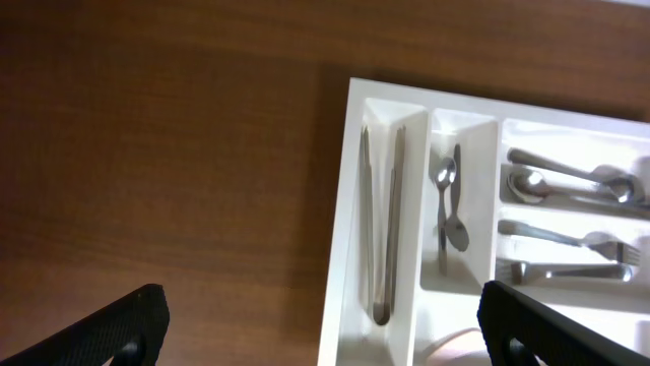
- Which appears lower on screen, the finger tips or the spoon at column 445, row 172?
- the finger tips
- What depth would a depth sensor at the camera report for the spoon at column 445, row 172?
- 40.4 cm
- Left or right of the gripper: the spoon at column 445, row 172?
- right
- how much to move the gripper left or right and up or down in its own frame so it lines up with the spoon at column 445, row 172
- right 14.6 cm; down 9.3 cm
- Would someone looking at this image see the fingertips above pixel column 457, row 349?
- yes
